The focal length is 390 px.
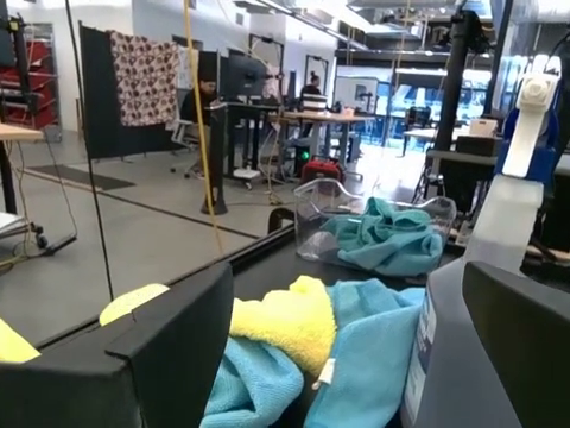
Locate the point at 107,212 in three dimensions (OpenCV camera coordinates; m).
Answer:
(-1.500, -0.014, 3.363)

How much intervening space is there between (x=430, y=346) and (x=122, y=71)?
202.75 inches

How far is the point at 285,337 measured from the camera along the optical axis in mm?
318

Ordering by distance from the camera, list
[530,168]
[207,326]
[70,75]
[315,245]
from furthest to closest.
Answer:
[70,75] → [315,245] → [530,168] → [207,326]

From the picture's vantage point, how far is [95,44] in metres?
4.35

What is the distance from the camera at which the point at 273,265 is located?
0.65 m

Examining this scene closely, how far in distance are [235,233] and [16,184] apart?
1571 millimetres

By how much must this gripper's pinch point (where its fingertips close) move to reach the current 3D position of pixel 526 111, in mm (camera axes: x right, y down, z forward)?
(132, -84, 120)

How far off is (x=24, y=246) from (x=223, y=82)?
2.02 metres

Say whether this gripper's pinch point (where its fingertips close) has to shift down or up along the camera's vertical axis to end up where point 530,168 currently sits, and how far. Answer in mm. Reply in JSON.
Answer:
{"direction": "up", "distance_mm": 50}

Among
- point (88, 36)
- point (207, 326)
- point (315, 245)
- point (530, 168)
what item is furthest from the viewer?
point (88, 36)

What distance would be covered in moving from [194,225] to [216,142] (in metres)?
0.75

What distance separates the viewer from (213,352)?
0.09 metres

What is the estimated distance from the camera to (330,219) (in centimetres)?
65.2

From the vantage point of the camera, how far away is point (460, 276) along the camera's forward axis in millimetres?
289

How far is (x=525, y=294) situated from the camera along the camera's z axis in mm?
77

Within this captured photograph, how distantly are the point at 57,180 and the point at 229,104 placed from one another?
2.05 meters

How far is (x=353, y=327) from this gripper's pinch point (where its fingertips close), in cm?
23.2

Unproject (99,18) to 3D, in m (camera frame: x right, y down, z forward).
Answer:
(-2.242, -2.364, 4.806)

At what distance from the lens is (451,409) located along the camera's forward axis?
25.8 cm

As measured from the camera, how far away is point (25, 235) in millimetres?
2680

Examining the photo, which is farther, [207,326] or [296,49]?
[296,49]

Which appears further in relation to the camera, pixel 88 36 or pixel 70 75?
pixel 70 75

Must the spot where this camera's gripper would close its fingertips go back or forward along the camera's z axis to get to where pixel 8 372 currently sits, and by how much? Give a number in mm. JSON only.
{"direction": "back", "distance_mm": 67}

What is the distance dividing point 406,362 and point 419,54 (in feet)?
17.72

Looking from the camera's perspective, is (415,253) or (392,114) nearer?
(415,253)

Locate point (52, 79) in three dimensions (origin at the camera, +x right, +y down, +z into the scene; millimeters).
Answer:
(-2827, -1645, 4880)
